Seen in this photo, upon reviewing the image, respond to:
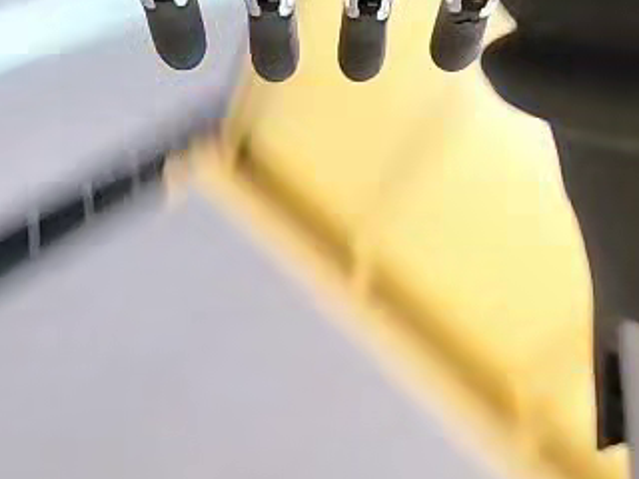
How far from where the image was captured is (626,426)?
0.224 ft

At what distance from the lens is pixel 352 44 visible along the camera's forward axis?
0.166 m

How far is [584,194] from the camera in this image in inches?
2.35

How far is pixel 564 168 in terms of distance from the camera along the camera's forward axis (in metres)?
0.061

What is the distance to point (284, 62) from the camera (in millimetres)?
173

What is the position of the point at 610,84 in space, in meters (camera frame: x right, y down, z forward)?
(0.026, -0.014, 0.051)

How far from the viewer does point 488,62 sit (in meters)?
0.067

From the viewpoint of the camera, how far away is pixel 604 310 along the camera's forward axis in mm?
66

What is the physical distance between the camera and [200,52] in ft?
0.543

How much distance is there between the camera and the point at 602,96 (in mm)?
52

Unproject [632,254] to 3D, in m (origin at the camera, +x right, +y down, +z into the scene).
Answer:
(0.030, 0.001, 0.057)
